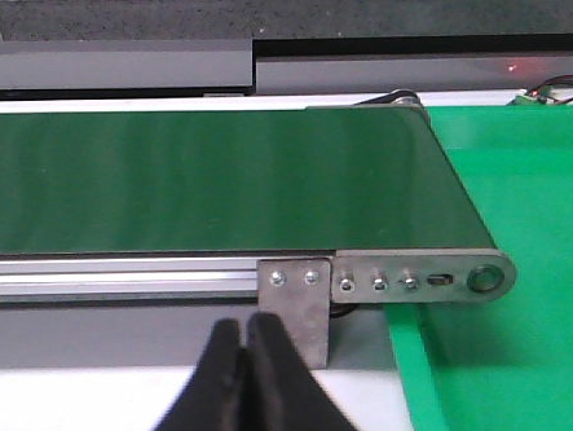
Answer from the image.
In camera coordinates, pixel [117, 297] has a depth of thirty centimetres.
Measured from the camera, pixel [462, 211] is thirty-two centimetres away.
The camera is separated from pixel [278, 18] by fifty-four centimetres.
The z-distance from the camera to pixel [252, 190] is thirty-three centimetres.
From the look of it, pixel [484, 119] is fifty centimetres from the camera.
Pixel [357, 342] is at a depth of thirty-four centimetres.
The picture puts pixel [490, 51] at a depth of sixty centimetres.
